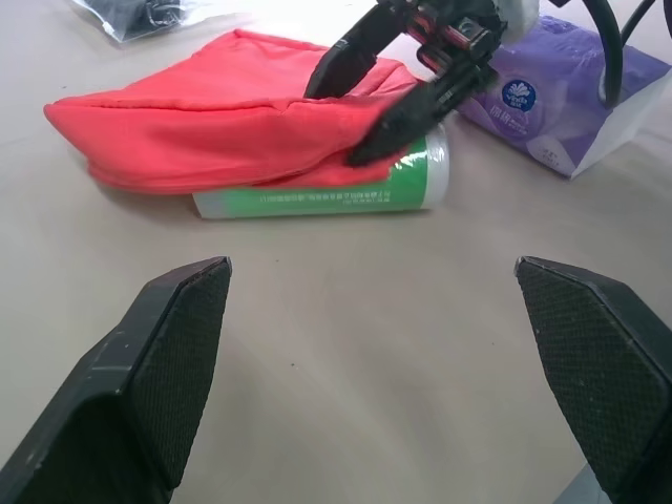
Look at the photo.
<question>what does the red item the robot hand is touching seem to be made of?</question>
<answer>It looks like soft fabric.</answer>
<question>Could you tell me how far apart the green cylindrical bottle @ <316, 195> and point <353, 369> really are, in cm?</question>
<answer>9.9</answer>
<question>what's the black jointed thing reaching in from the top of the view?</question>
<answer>a robotic hand</answer>
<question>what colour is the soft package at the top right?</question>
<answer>purple, with a white end</answer>
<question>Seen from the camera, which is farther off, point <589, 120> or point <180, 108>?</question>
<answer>point <589, 120></answer>
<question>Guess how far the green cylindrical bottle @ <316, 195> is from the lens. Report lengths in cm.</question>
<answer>22.9</answer>
